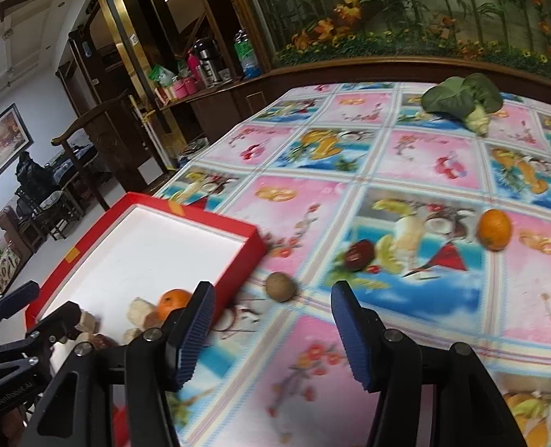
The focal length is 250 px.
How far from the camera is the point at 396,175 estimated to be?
0.247 meters

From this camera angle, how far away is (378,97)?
413mm

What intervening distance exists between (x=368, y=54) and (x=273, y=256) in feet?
4.004

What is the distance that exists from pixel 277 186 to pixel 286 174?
0.026m

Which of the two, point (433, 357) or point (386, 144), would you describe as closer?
point (433, 357)

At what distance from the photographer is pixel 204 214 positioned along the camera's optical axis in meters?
0.246

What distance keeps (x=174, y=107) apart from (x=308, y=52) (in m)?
1.243

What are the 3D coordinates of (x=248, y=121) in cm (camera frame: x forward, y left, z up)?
(48.6, 5.5, 21.0)

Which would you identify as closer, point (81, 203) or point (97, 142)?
point (97, 142)

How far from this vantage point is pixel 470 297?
0.425ft

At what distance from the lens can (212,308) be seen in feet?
0.363

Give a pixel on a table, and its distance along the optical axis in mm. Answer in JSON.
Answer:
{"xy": [417, 167], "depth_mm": 246}

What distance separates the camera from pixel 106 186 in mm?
3159

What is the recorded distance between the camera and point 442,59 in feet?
2.453

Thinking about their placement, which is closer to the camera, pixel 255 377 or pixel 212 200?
pixel 255 377

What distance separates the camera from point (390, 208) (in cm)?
21.5

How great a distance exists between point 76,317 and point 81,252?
0.205 metres

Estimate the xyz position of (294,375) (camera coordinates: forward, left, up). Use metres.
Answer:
(0.136, -0.012, -0.095)
